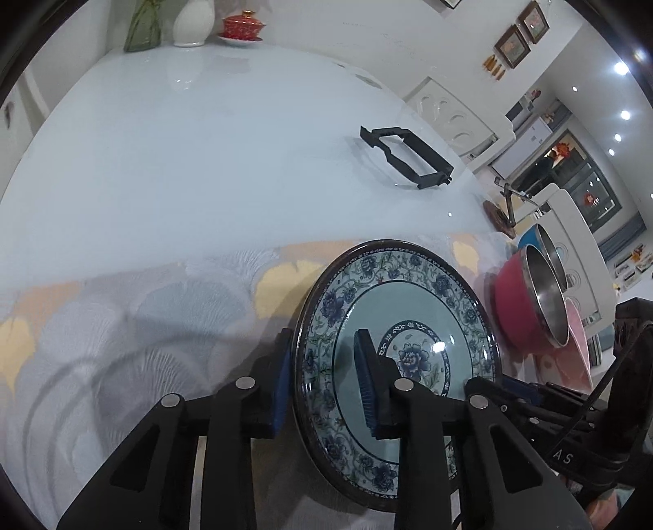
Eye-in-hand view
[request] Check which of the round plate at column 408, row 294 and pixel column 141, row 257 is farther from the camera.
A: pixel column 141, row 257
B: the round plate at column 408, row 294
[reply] B
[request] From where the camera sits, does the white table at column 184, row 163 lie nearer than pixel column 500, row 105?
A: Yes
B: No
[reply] A
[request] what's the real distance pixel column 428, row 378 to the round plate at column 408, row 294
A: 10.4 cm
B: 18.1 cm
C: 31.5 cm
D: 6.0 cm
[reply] D
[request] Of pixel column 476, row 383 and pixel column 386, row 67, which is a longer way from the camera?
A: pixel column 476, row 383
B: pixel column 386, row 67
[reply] B
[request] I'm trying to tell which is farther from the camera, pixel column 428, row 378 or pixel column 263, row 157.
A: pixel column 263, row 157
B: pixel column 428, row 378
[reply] A
